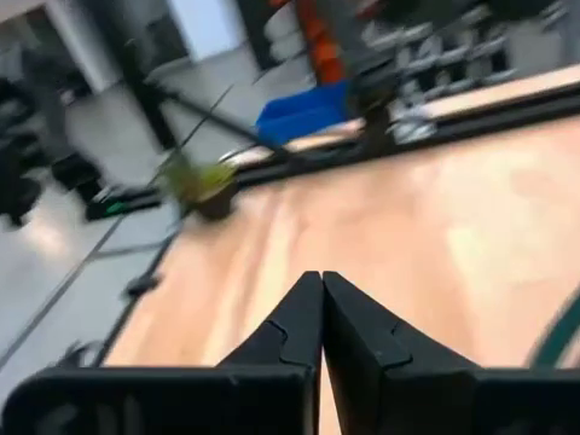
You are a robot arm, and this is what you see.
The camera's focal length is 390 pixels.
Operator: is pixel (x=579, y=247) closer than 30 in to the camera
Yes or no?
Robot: Yes.
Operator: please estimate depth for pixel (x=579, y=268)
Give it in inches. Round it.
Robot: 15 in.
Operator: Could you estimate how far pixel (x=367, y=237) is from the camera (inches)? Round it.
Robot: 20 in.
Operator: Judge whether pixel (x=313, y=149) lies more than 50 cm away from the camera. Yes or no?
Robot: Yes.
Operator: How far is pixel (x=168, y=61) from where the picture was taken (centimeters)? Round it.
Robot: 591 cm.
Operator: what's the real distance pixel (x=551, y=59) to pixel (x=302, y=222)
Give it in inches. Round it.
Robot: 114 in.
